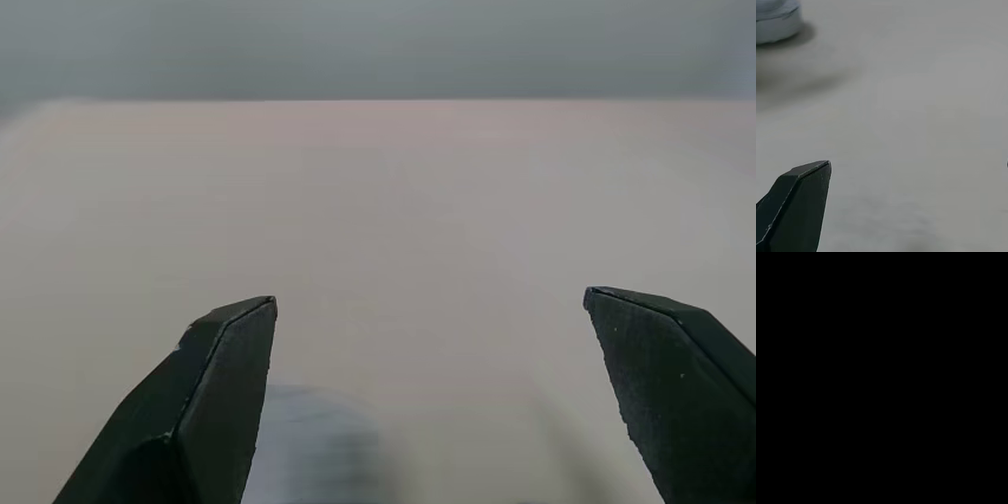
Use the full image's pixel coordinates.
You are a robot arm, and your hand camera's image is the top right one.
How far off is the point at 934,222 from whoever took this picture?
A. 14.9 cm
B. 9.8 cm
A. 14.9 cm
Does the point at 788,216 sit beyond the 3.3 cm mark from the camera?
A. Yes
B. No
A. Yes
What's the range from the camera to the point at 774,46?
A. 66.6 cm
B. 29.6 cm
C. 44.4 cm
B. 29.6 cm
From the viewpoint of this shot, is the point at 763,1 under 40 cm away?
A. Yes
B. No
A. Yes
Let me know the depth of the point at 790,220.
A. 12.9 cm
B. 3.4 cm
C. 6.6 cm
C. 6.6 cm
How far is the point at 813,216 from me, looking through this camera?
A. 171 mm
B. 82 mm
B. 82 mm
